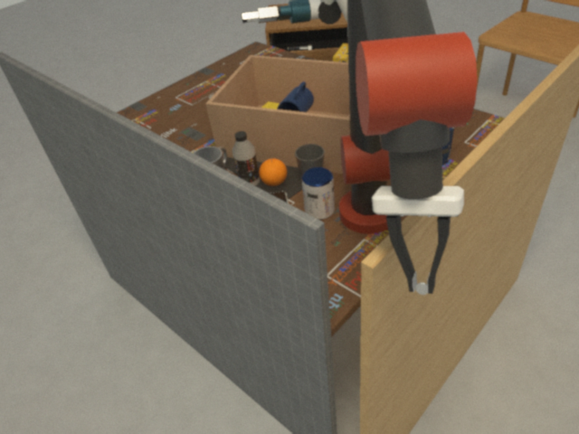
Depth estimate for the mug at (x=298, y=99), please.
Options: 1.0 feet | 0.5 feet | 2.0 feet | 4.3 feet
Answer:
4.3 feet
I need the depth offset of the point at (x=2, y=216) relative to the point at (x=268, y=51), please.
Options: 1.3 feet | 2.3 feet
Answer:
1.3 feet
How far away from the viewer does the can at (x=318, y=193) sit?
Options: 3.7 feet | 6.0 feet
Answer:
3.7 feet
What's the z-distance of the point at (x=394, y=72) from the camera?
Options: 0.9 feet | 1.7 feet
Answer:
1.7 feet
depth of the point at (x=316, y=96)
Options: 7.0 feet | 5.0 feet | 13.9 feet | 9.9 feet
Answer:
5.0 feet
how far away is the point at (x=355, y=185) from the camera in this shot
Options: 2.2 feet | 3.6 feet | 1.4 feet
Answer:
3.6 feet
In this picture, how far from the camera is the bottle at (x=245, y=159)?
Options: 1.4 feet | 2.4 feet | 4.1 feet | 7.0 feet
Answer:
4.1 feet
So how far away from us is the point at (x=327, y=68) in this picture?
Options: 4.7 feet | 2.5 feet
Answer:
4.7 feet
